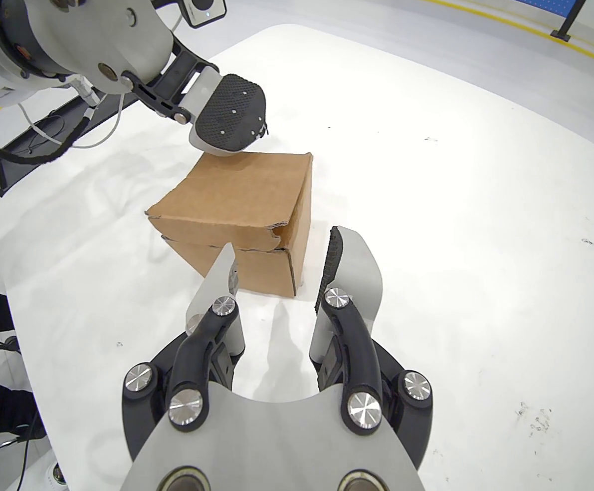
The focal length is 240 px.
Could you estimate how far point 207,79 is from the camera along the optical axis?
14.4 centimetres

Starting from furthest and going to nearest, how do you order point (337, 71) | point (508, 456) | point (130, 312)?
1. point (337, 71)
2. point (130, 312)
3. point (508, 456)

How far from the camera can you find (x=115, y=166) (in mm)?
288

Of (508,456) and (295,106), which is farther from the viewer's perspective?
(295,106)

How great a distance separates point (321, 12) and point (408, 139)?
2292 mm

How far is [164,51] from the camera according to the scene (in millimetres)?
130

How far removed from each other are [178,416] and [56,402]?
0.23 meters

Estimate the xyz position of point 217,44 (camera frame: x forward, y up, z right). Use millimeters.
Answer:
(1644, 1473, -594)

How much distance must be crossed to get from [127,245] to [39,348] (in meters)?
0.12

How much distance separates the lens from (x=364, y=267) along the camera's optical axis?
9.2 centimetres

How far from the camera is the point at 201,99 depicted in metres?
0.14

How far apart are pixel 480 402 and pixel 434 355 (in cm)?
4.0

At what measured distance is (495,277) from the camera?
193mm

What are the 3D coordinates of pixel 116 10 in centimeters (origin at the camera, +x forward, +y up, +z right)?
(10.2, 11.6, -8.9)

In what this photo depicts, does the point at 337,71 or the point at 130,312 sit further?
the point at 337,71

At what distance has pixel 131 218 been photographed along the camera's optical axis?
0.816 feet

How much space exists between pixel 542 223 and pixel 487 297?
0.10 m

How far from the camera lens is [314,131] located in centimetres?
28.6

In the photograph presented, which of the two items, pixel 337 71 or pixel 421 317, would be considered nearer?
pixel 421 317

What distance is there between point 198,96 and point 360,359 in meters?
0.16

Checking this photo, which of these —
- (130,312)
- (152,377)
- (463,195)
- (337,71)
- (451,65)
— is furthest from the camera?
(451,65)

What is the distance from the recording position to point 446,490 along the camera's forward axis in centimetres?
13.7

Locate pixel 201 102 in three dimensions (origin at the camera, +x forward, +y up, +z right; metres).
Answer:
(0.141, 0.088, -0.060)
